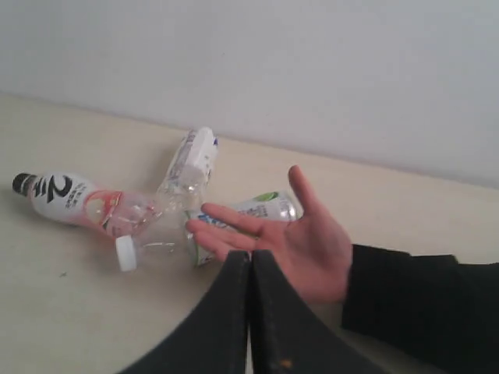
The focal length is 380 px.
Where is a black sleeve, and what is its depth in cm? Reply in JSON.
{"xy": [432, 305], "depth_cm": 32.2}
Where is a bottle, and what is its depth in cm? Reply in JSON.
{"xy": [66, 198], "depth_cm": 48.1}
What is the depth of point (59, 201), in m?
0.482
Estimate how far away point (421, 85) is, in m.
0.608
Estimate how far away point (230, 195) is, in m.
0.598
